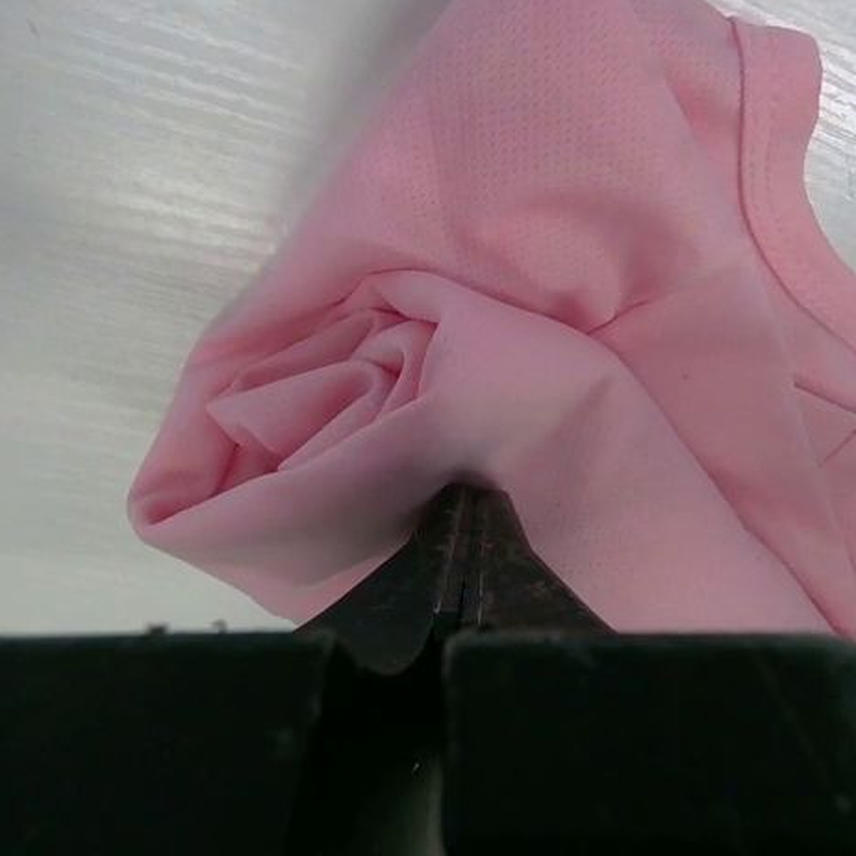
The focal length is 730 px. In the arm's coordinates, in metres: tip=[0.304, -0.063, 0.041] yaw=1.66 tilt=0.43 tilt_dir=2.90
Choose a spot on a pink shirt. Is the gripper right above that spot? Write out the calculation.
Pink shirt: at (651, 338)
Going straight down, the gripper lands at: (462, 431)
Gap right in the image ≈ 0.040 m
Gap up in the image ≈ 0.027 m
Image right, in the arm's axes = (cos(yaw), sin(yaw)) = (cos(1.66), sin(1.66)) = (-0.089, 0.996)
Image up, in the arm's axes = (-sin(yaw), cos(yaw)) = (-0.996, -0.089)
Move = gap right × image right + gap up × image up = 0.040 × (-0.089, 0.996) + 0.027 × (-0.996, -0.089) = (-0.030, 0.037) m
New position = tip + move = (0.304, -0.063) + (-0.030, 0.037) = (0.274, -0.026) m
Length of the move = √((-0.030)² + 0.037²) = 0.048 m
Lined up (within 0.02 m)? 0.048 ≥ 0.02, so no
